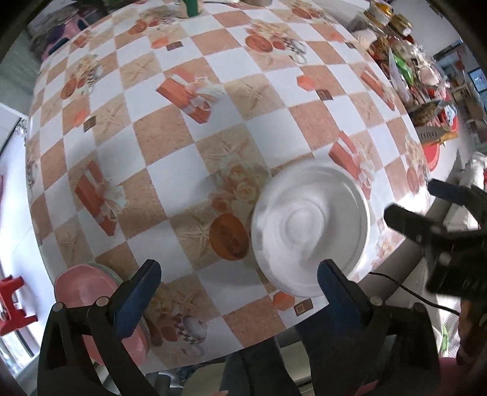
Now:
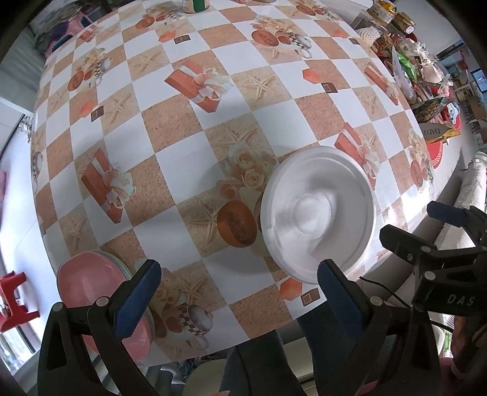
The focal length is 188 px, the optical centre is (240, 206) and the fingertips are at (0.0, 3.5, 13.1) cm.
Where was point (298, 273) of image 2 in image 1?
[289, 286]
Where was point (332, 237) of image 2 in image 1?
[326, 248]
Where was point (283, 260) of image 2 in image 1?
[273, 274]
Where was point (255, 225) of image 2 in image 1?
[247, 238]
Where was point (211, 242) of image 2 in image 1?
[203, 255]
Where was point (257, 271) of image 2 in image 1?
[250, 283]
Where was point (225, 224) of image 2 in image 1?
[217, 237]
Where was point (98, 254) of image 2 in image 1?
[94, 267]
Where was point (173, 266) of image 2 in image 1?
[166, 278]
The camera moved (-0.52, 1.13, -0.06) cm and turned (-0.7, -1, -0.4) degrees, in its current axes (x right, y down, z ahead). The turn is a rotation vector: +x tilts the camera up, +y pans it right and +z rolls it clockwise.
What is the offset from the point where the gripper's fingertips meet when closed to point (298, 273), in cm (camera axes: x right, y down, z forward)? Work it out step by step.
In image 1: (289, 286)
Lens distortion: too large to triangulate
Depth by eye ≈ 15.1 cm
Right of the camera ≈ 5.1 cm
Down from the camera ≈ 5.9 cm
Offset = (right, down, depth) − fingertips = (5.1, 5.9, 15.1) − (0.0, 3.5, 13.1) = (5.1, 2.4, 2.0) cm
If I closed now, would that point be between the fingertips? no
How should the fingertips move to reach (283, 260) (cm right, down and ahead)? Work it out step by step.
In image 1: (273, 274)
Lens distortion: too large to triangulate
Depth by eye ≈ 14.8 cm
Right of the camera ≈ 3.6 cm
Down from the camera ≈ 4.5 cm
Offset = (right, down, depth) − fingertips = (3.6, 4.5, 14.8) − (0.0, 3.5, 13.1) = (3.6, 1.0, 1.7) cm
If I closed now, would that point be between the fingertips? maybe
